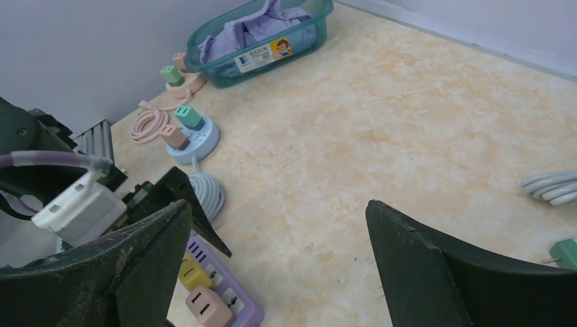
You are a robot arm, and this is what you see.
The TCP must translate sideways to align with the purple socket strip @ 247,309, by 4 centimeters left.
The yellow plug @ 193,277 lies ahead of the gripper tips, along the gripper axis, by 4 centimeters.
The remaining forward travel before the fingers are even with the purple socket strip @ 247,309 is 1 centimeter.
The horizontal offset in the image from the tool tip to the yellow plug @ 193,277 is 11 centimeters left.
